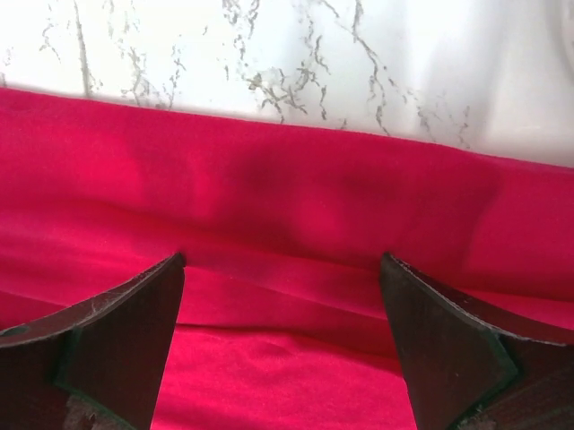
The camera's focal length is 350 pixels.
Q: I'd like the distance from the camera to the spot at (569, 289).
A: 13.0 cm.
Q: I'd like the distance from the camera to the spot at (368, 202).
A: 14.0 cm.
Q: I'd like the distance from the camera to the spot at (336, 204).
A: 14.3 cm.
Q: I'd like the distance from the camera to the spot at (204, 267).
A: 15.6 cm.
